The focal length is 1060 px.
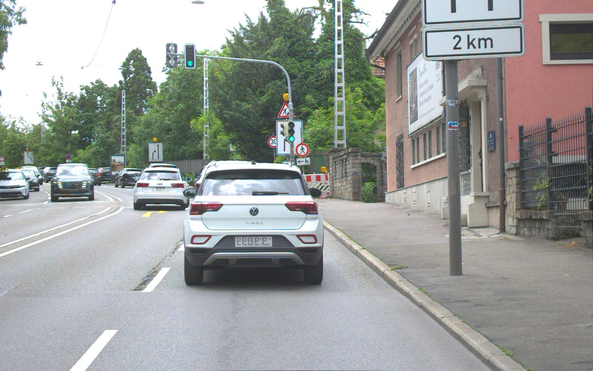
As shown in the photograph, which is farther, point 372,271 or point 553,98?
point 553,98

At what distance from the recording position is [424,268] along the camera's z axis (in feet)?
47.7

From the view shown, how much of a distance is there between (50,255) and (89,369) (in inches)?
405

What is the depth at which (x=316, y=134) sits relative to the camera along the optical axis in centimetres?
4991

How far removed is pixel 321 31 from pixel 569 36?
1354 inches

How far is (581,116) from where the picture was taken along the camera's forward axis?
20182 mm

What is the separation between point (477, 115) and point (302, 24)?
3237 centimetres

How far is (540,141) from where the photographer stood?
18.9 meters

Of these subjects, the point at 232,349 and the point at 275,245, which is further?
the point at 275,245

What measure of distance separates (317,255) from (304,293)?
1.71ft

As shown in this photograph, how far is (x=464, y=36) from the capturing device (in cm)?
1295

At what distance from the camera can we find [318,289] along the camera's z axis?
1303cm

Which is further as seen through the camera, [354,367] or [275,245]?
[275,245]

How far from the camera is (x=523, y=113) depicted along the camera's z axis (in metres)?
20.2

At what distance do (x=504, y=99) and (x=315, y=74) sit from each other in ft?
112

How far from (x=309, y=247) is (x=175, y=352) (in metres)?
3.97

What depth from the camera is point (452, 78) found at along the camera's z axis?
26739 millimetres

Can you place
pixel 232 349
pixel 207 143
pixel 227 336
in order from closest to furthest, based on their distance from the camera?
1. pixel 232 349
2. pixel 227 336
3. pixel 207 143

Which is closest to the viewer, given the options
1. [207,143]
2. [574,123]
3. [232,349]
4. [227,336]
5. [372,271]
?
[232,349]

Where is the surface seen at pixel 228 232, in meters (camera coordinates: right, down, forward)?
(-0.77, 0.59, 12.41)

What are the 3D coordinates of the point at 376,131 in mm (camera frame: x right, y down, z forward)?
(3947, -2394, 50853)

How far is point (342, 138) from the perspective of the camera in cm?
4989

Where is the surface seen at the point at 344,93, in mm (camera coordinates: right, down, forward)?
(2090, -3673, 44615)
